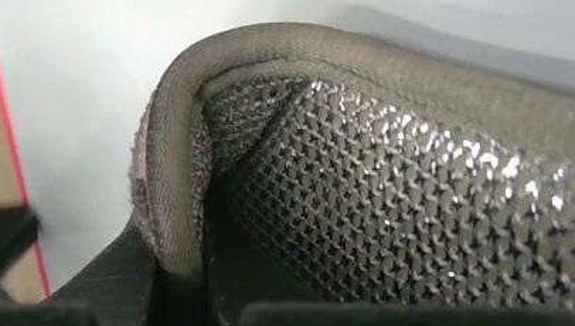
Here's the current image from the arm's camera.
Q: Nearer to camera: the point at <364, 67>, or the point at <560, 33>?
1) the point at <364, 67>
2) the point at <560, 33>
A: 2
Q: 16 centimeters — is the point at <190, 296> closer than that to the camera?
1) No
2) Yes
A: 2
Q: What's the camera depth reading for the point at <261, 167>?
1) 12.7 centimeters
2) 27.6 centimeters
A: 1
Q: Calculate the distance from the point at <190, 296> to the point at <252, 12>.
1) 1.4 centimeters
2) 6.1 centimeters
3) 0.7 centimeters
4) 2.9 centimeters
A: 2
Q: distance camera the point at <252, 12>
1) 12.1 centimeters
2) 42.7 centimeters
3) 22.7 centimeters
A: 1
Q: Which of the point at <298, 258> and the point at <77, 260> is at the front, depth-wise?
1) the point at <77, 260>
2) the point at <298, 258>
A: 2
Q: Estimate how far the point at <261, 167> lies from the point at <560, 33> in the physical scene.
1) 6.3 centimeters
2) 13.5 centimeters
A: 1
